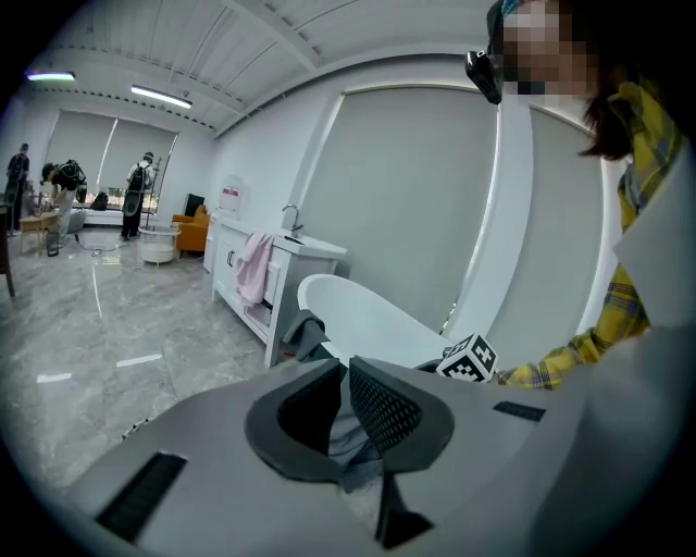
What's the range from the camera to the small wall sign at (231, 198) (cm)? Return JSON.
=> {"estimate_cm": 176.2}
What distance is the spot at pixel (336, 150) from the camera at (cm)? Return JSON.
=> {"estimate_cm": 133.1}
What depth would a depth sensor at the camera report for the spot at pixel (446, 243) (cm)? Return JSON.
=> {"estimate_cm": 96.3}
quick q: the spot at pixel (474, 301) under 200 centimetres from the cam? Return JSON.
=> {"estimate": true}
